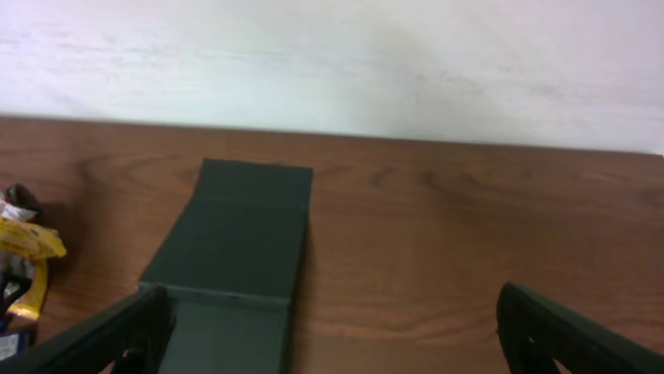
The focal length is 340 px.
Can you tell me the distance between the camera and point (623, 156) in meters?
0.641

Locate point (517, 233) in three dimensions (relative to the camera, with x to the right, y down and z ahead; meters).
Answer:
(0.316, 0.081, 0.562)

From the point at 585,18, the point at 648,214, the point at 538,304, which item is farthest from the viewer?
the point at 648,214

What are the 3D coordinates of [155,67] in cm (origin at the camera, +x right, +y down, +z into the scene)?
(-29.3, -19.9, 56.3)

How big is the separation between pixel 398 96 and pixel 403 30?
0.403ft

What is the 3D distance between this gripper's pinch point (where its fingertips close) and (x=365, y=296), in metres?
0.440

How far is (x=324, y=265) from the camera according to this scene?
0.532 meters

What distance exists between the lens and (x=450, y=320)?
1.626 feet

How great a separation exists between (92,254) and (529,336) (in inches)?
24.73

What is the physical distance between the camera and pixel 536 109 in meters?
0.576

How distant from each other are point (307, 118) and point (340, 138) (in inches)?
2.90

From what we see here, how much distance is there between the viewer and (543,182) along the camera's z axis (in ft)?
2.002

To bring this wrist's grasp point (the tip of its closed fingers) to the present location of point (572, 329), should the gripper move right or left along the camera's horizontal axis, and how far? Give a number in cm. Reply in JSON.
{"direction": "right", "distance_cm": 4.8}

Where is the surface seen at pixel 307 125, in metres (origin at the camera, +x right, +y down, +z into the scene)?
(-0.041, -0.116, 0.655)

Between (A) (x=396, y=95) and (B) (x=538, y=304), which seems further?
(A) (x=396, y=95)

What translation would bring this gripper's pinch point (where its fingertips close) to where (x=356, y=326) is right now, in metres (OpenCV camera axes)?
(0.040, 0.172, 0.395)

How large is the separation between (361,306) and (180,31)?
0.494m

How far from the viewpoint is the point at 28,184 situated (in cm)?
59.1

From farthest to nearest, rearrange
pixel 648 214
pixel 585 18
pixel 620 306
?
pixel 648 214
pixel 620 306
pixel 585 18

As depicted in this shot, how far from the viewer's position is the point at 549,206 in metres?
0.587

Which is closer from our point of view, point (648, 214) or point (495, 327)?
point (495, 327)

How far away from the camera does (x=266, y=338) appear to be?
0.472 metres

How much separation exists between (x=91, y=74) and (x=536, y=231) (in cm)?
81.6

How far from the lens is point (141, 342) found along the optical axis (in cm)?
8.6

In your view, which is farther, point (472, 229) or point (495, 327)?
point (472, 229)

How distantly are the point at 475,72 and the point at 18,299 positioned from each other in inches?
28.67

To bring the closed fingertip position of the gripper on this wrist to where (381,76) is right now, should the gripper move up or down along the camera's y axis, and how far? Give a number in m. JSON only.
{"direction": "up", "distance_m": 0.210}
